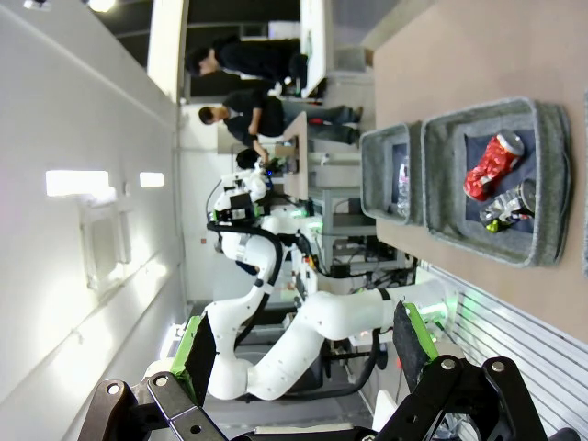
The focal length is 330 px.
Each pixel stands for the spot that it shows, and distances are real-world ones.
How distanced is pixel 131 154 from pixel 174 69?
2477mm

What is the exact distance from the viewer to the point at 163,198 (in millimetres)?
4569

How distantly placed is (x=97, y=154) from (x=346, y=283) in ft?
7.902

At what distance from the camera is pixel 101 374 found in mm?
2249

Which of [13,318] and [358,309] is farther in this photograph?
[13,318]

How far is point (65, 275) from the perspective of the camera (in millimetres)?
1962

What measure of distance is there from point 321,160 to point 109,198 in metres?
1.962

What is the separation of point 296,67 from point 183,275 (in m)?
4.528

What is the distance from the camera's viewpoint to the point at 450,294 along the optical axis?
858mm

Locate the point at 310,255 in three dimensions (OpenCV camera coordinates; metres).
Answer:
(0.144, 0.215, 2.571)

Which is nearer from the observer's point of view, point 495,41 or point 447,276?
point 495,41

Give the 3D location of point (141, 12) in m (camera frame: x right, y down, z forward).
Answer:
(-2.687, -3.831, 4.673)

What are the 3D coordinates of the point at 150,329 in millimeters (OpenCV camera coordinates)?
(-1690, 1209, 3646)

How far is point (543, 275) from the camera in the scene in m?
0.393

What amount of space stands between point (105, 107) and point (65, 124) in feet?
2.601

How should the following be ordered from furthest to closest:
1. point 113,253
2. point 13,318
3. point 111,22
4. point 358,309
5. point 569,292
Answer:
1. point 111,22
2. point 113,253
3. point 13,318
4. point 358,309
5. point 569,292

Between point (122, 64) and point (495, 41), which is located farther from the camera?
point (122, 64)

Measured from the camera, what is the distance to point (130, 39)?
4.762 metres

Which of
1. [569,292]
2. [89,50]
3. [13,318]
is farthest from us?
[89,50]

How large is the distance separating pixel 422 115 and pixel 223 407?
4.011 meters

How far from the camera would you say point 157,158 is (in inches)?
171.19

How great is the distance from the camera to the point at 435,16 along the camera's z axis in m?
0.595

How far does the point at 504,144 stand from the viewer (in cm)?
40.8
